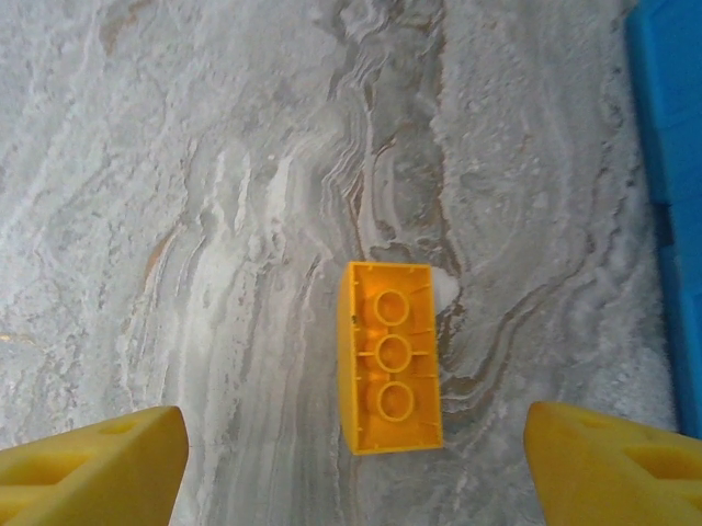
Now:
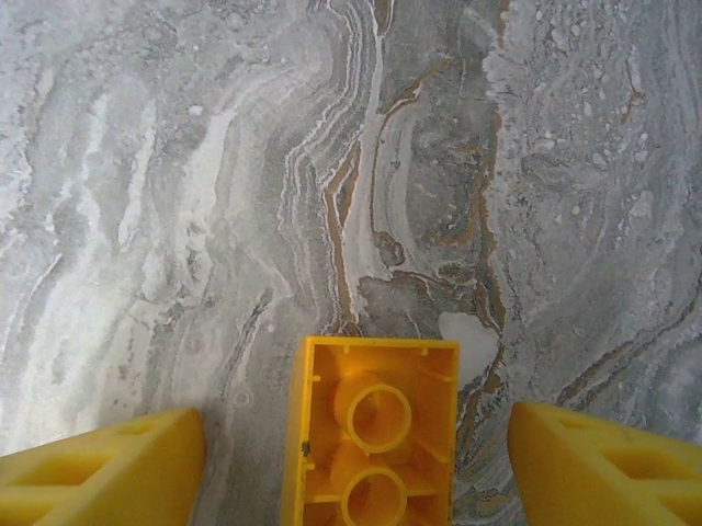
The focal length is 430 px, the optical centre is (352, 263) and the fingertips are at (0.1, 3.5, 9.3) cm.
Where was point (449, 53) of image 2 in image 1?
[409, 119]
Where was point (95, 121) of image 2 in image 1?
[219, 165]
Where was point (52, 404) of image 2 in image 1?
[203, 319]
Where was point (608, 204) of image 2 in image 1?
[518, 201]
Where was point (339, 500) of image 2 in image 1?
[373, 354]
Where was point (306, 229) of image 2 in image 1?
[337, 219]
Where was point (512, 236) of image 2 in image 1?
[460, 221]
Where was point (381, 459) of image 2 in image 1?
[394, 330]
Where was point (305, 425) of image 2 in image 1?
[352, 307]
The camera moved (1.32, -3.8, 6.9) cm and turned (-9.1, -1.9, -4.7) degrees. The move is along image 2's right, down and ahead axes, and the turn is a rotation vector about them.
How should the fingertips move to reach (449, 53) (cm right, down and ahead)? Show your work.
Same point in image 1: (409, 119)
Lens distortion: small
Corrected for the turn = (409, 119) rotated by (9.1, 1.9, 4.7) degrees = (444, 43)
Disparity in y = 43 - 53 = -10 px
Pixels from centre = 43 - 263 = -220 px
Depth = (focal length × move down - pixels from centre × move ahead) / disparity = (430 × (-3.8) - (-220) × 6.9) / (-10) = (-1634 - (-1518)) / (-10) = -116 / (-10) = 11.6 cm
Right of the camera = (x - centre x) × depth / focal length = (449 - 352) × 11.6 / 430 = 2.6 cm
Down from the camera = (y - centre y) × depth / focal length = (53 - 263) × 11.6 / 430 = -5.7 cm
From the fingertips = (right, down, depth) - fingertips = (2.6, -5.7, 11.6) - (0.1, 3.5, 9.3) = (2.5, -9.2, 2.3) cm
Is that point where the fingertips would close? no
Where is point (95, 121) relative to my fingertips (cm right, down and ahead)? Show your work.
Same point in image 1: (219, 165)
Lens distortion: small
Corrected for the turn = (219, 165) rotated by (9.1, 1.9, 4.7) degrees = (240, 80)
Disparity in x = 240 - 95 = 145 px
Pixels from centre = 240 - 352 = -112 px
Depth = (focal length × move right - pixels from centre × move ahead) / disparity = (430 × 1.32 - (-112) × 6.9) / 145 = (567.6 - (-772.8)) / 145 = 1340.4 / 145 = 9.2 cm
Right of the camera = (x - centre x) × depth / focal length = (95 - 352) × 9.2 / 430 = -5.5 cm
Down from the camera = (y - centre y) × depth / focal length = (121 - 263) × 9.2 / 430 = -3.0 cm
From the fingertips = (right, down, depth) - fingertips = (-5.5, -3.0, 9.2) - (0.1, 3.5, 9.3) = (-5.6, -6.5, -0.1) cm
Is that point where the fingertips would close? no
